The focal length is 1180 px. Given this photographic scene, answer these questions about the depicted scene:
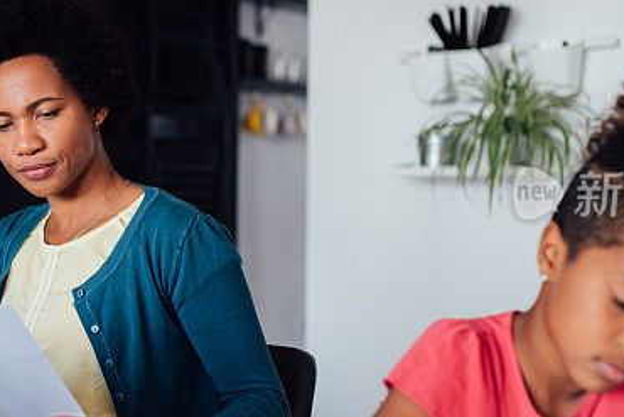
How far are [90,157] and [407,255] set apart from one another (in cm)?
183

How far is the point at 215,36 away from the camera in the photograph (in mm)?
4733

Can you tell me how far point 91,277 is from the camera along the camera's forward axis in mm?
1745

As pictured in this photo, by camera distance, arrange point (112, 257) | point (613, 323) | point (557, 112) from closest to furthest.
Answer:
1. point (613, 323)
2. point (112, 257)
3. point (557, 112)

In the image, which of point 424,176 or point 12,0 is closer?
point 12,0

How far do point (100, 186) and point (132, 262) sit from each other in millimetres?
170

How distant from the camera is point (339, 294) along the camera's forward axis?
12.1 ft

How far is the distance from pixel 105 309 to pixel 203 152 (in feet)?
9.71

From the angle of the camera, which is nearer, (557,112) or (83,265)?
(83,265)

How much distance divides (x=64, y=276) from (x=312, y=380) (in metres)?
0.41

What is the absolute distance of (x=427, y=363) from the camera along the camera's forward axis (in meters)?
1.22

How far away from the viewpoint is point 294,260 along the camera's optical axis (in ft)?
17.5

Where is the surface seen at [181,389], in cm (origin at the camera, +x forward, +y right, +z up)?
(177, -20, -27)

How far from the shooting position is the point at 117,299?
1.72 meters

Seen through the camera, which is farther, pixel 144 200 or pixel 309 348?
pixel 309 348

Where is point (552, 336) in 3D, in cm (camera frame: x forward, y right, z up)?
(122, 24, -13)

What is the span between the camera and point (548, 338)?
48.7 inches

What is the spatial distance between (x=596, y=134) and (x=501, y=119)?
6.44 ft

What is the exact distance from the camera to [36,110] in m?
1.78

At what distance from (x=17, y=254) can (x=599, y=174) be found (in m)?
1.01

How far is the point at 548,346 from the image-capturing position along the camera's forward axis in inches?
48.8

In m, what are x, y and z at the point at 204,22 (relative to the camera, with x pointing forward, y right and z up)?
(4.70, -0.43, 0.74)

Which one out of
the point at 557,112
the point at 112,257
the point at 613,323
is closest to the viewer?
the point at 613,323
